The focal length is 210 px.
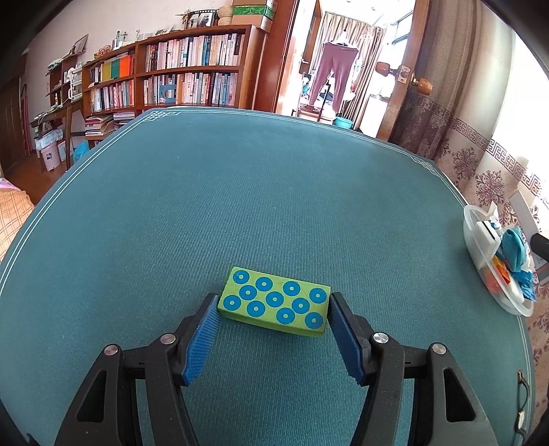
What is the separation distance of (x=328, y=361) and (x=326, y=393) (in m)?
0.021

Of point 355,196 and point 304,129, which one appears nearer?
point 355,196

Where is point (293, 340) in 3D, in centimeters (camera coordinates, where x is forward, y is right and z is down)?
(12.1, 1.0, 6.2)

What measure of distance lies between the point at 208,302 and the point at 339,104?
2.697 m

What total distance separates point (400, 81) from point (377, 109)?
10.681ft

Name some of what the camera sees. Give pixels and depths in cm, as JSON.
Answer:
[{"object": "doorway", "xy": [335, 75], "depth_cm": 182.4}, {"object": "mat", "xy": [240, 206], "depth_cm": 19.4}]

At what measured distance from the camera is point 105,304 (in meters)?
0.107

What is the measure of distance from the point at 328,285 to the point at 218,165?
0.186m

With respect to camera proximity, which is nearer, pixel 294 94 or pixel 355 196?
pixel 355 196

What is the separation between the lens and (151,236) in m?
0.154

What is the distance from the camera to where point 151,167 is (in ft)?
0.719

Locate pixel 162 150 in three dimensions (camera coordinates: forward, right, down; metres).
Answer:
(0.250, -0.162, -0.129)

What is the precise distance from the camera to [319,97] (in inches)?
92.17

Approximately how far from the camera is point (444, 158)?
0.568 meters

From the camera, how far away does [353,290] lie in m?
0.152

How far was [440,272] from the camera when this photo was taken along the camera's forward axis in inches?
7.11

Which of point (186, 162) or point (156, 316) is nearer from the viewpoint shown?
point (156, 316)

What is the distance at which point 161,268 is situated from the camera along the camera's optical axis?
137 millimetres
